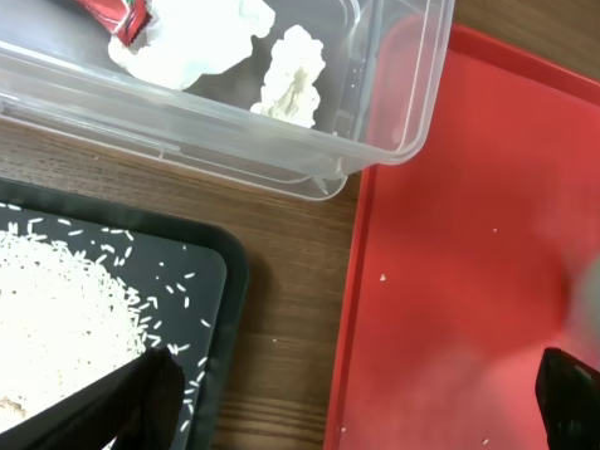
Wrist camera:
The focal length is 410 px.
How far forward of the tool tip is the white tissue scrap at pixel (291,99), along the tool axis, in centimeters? 19.3 cm ahead.
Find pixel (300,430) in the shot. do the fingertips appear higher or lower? The fingertips are higher in the shot.
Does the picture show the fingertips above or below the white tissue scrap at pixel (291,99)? The fingertips appear below the white tissue scrap at pixel (291,99) in the picture.
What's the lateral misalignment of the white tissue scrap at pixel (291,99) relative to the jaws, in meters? From here, 0.043 m to the left.
